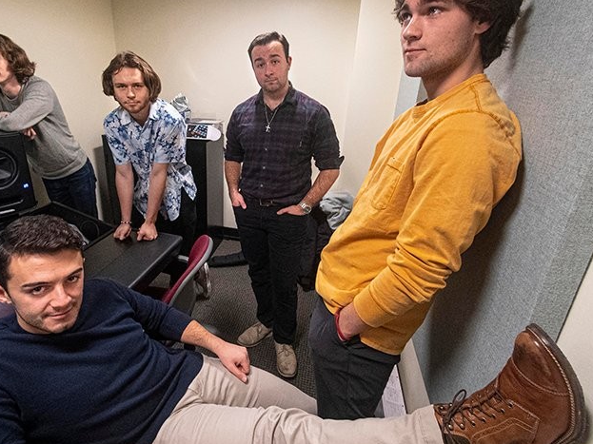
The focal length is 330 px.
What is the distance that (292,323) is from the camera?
1.97m

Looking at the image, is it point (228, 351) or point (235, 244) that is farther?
point (235, 244)

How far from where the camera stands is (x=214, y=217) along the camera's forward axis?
10.2ft

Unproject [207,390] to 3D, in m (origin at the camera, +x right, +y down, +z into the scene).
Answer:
(-0.31, 0.54, 1.11)

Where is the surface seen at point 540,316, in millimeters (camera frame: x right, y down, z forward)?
(473, 181, 768)

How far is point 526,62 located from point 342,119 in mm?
2141

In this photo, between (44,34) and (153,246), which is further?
(44,34)

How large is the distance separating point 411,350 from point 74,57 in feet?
10.2

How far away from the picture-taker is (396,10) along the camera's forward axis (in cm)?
95

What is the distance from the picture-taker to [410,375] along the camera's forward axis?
169 cm

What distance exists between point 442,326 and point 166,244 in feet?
3.81

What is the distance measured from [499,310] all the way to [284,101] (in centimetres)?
125

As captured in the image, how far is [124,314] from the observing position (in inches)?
40.2

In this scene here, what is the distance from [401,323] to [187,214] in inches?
57.7

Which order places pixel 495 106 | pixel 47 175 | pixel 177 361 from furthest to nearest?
pixel 47 175 > pixel 177 361 > pixel 495 106

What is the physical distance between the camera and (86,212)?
2048 mm

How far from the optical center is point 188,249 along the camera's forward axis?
2144mm

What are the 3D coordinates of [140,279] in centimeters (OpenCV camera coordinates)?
(-63, 22, 127)

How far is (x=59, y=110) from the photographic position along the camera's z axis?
5.72 feet

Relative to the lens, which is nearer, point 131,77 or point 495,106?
point 495,106

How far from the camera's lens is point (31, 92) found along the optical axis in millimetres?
1548

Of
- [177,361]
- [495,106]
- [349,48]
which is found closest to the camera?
[495,106]

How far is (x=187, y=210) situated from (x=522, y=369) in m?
1.74
